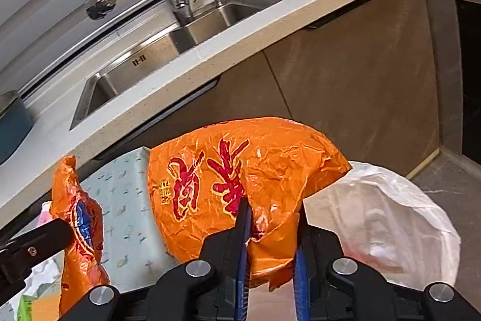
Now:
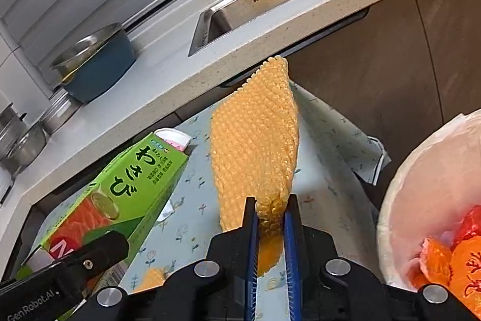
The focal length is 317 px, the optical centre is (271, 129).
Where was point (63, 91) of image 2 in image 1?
out of view
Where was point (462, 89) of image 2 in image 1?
[329, 134]
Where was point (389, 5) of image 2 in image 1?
[241, 70]
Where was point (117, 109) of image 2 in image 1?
[15, 180]
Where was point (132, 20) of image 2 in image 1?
[27, 86]
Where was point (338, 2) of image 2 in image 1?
[190, 76]
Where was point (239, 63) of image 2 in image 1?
[108, 138]
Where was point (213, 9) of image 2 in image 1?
[98, 75]
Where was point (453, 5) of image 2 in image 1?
[308, 60]
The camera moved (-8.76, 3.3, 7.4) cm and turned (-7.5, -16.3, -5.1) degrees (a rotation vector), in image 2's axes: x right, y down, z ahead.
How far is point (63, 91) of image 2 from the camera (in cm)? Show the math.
Match in image 1: out of view, so can't triangulate
Estimated depth ~ 104.6 cm
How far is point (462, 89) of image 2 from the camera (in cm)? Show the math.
Match in image 1: (329, 134)
Lens distortion: too large to triangulate
Estimated depth ~ 64.9 cm
